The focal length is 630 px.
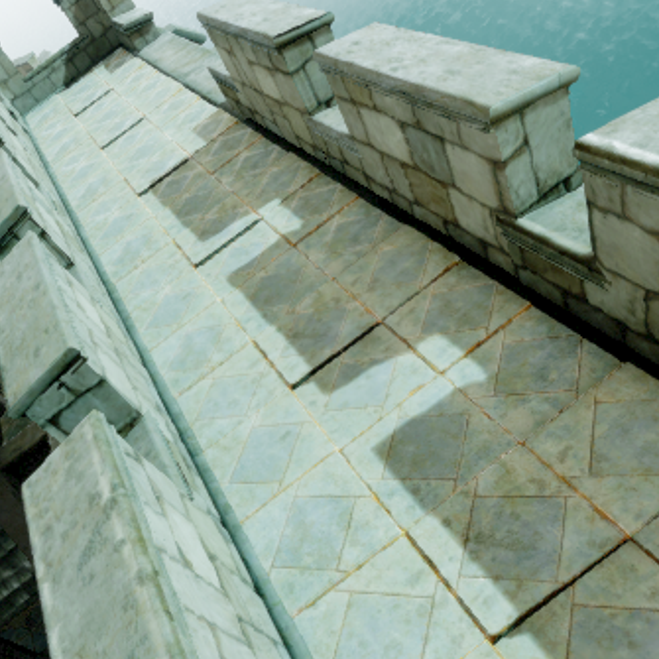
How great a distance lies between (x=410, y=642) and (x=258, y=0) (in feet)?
23.3

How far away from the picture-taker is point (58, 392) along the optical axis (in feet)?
14.0

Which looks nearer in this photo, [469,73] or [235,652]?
[235,652]

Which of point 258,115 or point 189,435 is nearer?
point 189,435

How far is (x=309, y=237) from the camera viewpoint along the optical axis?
21.6 feet

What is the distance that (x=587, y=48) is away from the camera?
60.6 metres

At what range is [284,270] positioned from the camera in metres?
6.34

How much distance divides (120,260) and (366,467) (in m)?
5.03

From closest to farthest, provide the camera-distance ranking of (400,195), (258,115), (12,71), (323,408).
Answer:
(323,408) → (400,195) → (258,115) → (12,71)

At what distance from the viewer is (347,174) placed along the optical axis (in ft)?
22.7

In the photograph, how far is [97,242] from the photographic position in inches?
341

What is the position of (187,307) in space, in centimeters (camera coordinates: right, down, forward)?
(-145, -18, 659)

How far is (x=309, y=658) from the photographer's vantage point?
3372 millimetres

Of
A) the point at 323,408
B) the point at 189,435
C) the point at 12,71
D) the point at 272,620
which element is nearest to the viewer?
the point at 272,620

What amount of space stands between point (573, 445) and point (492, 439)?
496mm

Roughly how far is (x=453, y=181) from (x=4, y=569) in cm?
1369

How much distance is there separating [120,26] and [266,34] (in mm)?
8624

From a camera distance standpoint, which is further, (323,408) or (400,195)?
(400,195)

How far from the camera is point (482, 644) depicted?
3063 mm

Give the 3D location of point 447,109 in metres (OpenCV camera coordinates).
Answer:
(0.75, -1.36, 4.32)

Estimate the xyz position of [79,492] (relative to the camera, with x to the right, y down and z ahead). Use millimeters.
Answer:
(-1290, 848, 3147)

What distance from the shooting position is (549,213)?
14.3 feet

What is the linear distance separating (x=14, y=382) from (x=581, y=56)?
212ft
